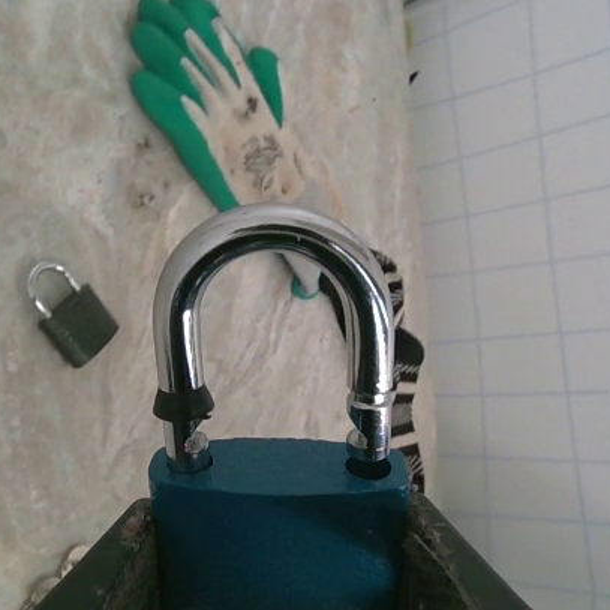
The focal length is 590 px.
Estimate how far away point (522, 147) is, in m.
0.656
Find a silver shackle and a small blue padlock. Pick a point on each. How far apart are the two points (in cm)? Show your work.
Silver shackle: at (258, 227), depth ~ 7.1 cm
Small blue padlock: at (281, 532), depth ~ 8.0 cm
Offset in the image plane ~ 4.0 cm
Depth offset = 8.0 - 7.1 = 0.9 cm
Total distance = sqrt(offset in the image plane**2 + depth offset**2) = sqrt(4.0**2 + 0.9**2) = 4.1 cm
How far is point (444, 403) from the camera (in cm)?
70.0
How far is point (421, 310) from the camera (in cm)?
62.3
